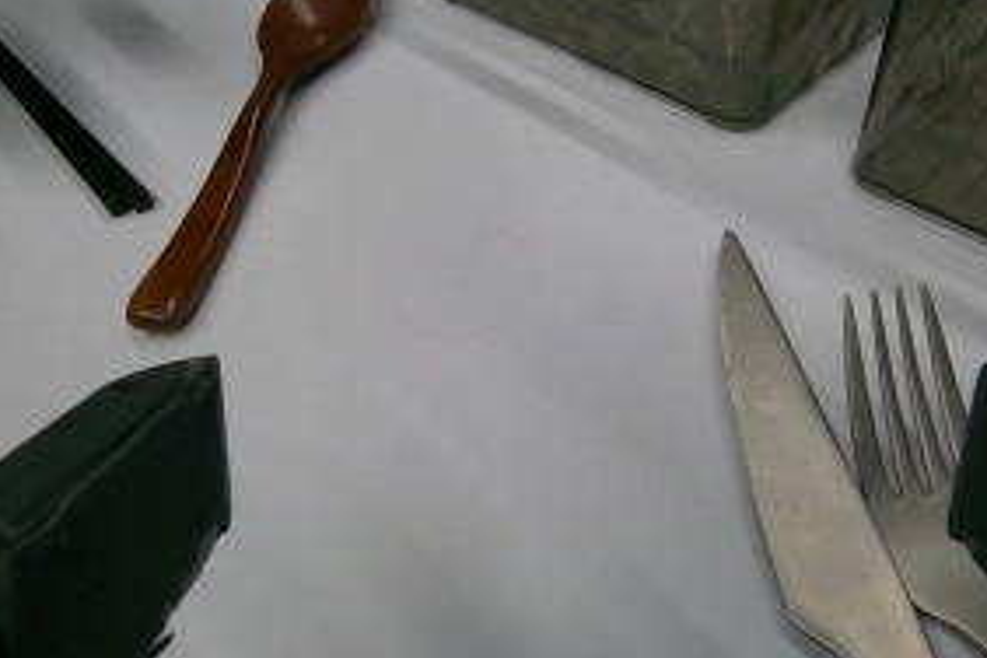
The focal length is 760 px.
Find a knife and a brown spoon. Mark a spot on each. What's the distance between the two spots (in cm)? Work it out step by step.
Knife: at (848, 603), depth ≈ 13.2 cm
Brown spoon: at (313, 22), depth ≈ 26.7 cm
Offset in the image plane ≈ 20.2 cm
Depth offset = 26.7 - 13.2 = 13.5 cm
Total distance = sqrt(offset in the image plane^2 + depth offset^2) = sqrt(20.2^2 + 13.5^2) = 24.3 cm
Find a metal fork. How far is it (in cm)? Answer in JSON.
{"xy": [957, 596], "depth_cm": 13.2}
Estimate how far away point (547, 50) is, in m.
0.26
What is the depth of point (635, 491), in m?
0.15
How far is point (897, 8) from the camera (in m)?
0.17
